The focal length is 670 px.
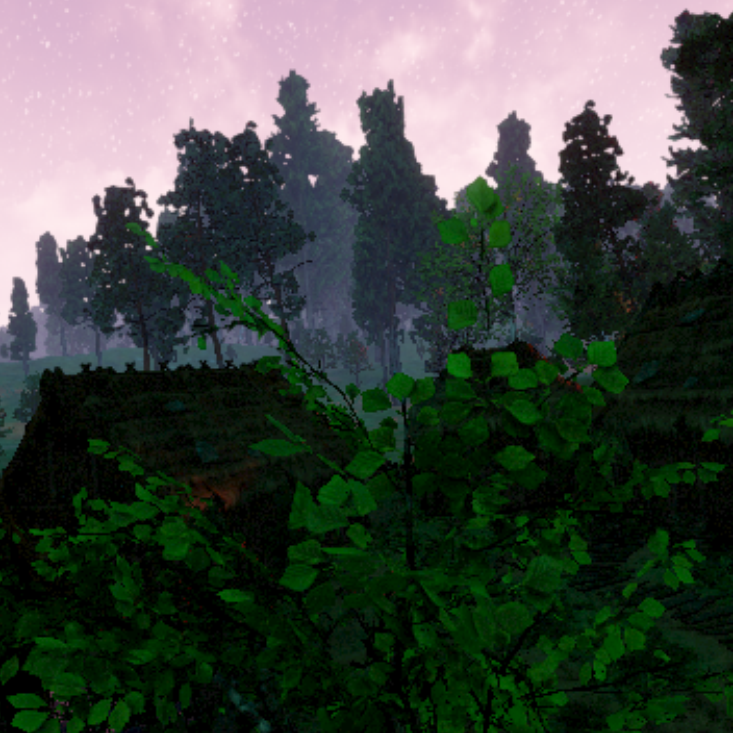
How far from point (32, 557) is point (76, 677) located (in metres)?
6.64

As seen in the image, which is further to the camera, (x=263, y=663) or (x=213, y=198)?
(x=213, y=198)

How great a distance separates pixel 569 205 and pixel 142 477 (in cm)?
4924

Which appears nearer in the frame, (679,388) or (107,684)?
(107,684)

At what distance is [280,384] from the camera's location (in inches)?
1197

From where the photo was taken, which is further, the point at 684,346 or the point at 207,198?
the point at 207,198

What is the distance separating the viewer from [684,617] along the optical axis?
13.8 metres

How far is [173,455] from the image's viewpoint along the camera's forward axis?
21219 mm

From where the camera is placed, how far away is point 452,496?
2444 mm

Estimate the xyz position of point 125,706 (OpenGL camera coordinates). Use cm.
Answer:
(-63, -89, -171)

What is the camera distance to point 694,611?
45.7 ft

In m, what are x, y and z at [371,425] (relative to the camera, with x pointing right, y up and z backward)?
(0.41, -6.23, -70.14)

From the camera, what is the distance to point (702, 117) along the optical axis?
252 ft

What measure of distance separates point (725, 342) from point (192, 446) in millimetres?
16737

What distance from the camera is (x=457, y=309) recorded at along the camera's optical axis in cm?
216

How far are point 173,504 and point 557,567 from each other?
210 centimetres

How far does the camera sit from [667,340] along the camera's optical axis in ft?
74.0

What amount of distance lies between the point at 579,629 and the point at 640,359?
1216cm

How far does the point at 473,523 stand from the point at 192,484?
19809 mm

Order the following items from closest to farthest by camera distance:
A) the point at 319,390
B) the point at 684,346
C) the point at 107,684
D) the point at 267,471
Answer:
the point at 107,684 → the point at 319,390 → the point at 684,346 → the point at 267,471

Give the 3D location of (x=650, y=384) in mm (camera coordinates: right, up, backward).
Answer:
(8831, -550, -21149)

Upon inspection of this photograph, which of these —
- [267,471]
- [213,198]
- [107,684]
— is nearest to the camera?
[107,684]

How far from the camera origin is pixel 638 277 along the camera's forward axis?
2173 inches
